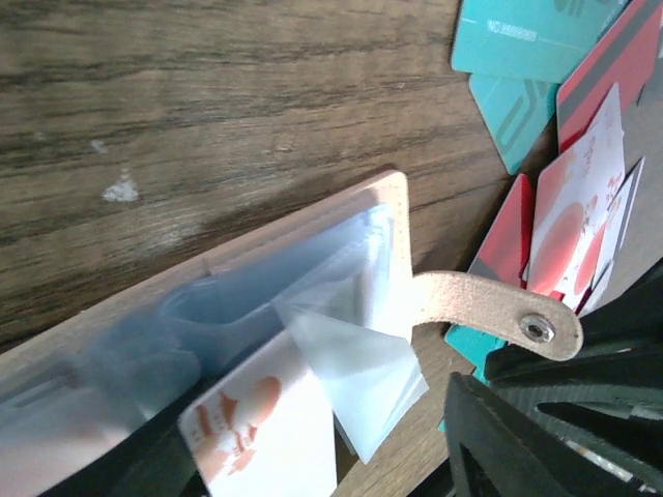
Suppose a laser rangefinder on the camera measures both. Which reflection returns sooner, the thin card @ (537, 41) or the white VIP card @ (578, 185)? the thin card
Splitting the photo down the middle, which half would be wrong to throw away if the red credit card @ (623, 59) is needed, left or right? right
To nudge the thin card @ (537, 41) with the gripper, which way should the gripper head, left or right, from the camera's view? right
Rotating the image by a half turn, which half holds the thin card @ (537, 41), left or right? left
